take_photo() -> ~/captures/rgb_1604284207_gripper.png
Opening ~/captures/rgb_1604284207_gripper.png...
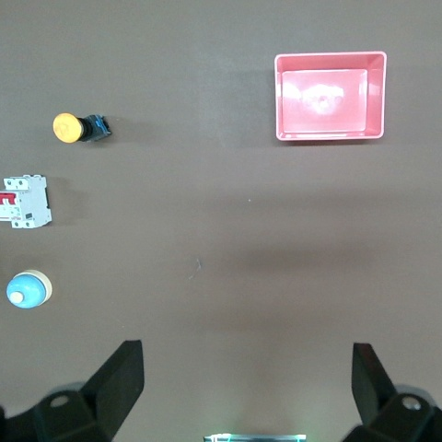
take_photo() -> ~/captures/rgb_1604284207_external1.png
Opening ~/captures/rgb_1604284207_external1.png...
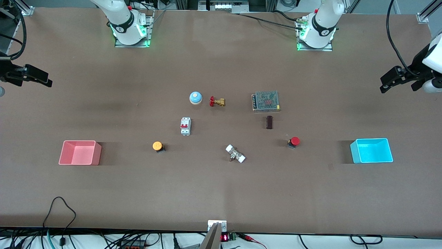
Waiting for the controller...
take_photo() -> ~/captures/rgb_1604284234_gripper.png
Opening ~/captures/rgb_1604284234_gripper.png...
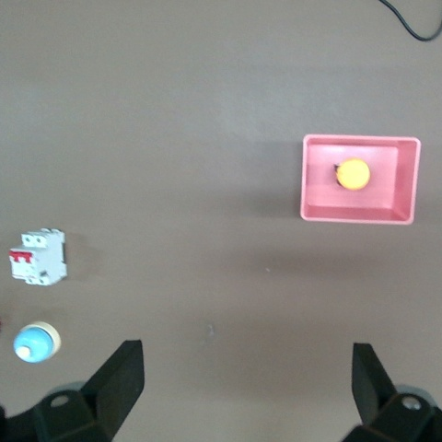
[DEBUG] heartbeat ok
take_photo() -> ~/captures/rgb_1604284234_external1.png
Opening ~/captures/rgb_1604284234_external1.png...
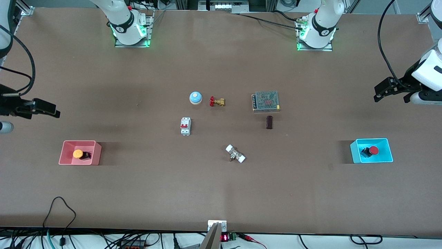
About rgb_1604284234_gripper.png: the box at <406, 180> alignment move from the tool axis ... 18.9 centimetres to the right, 8.0 centimetres up
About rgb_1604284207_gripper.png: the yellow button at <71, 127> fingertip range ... 44.9 centimetres
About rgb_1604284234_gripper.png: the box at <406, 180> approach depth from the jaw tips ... 31.9 centimetres
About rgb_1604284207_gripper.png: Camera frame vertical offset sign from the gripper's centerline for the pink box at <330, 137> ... up
